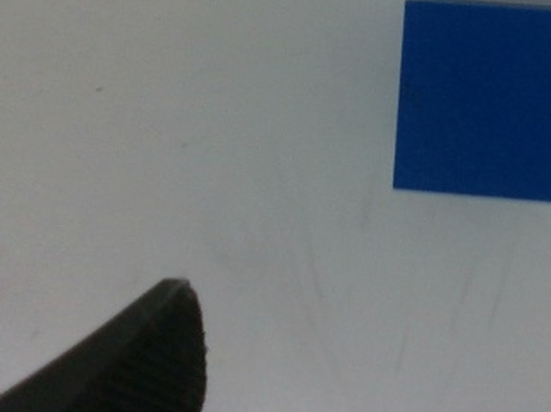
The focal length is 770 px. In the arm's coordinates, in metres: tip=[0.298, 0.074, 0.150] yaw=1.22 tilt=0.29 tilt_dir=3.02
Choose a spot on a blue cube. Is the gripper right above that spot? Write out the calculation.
Blue cube: at (498, 59)
Spot straight below the gripper: (445, 205)
Error right in the image ~ 0.014 m
Error up in the image ~ 0.046 m
Image right, in the arm's axes = (cos(yaw), sin(yaw)) = (cos(1.22), sin(1.22)) = (0.344, 0.939)
Image up, in the arm's axes = (-sin(yaw), cos(yaw)) = (-0.939, 0.344)
Move = error right * image right + error up * image up = 0.014 * (0.344, 0.939) + 0.046 * (-0.939, 0.344) = (-0.038, 0.029) m
New position = tip + move = (0.298, 0.074) + (-0.038, 0.029) = (0.260, 0.103) m
Length of the move = sqrt((-0.038)**2 + 0.029**2) = 0.048 m
Lined up (within 0.02 m)? 0.048 >= 0.02, so no
